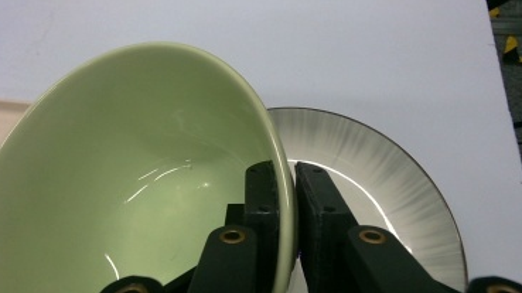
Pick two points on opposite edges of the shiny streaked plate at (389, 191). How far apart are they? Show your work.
Actual size ≈ 12.4 cm
Edges: (288, 108), (463, 254)
Size in the image = √((463 − 288)² + (254 − 108)²) = 228 px
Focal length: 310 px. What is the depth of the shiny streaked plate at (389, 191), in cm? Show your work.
Distance = focal length × actual size ÷ size in the image = 310 × 12.4 ÷ 228 = 16.9 cm
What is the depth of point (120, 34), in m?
0.31
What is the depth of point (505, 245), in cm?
17.3
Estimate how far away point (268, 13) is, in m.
0.30
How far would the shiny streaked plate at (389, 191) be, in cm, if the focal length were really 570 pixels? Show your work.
Distance = focal length × actual size ÷ size in the image = 570 × 12.4 ÷ 228 = 31.0 cm
